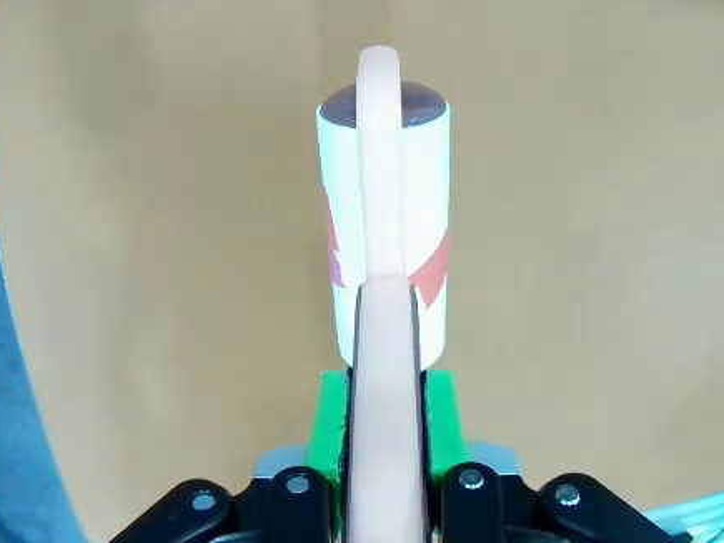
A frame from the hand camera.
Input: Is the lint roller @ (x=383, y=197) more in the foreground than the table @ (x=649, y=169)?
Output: yep
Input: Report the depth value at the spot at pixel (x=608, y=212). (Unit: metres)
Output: 0.410
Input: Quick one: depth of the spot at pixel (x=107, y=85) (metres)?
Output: 0.339
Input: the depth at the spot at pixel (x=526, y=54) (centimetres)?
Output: 35.9
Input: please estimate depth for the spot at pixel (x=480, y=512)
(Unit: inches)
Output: 3.7
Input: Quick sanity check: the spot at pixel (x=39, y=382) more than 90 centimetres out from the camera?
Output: nope
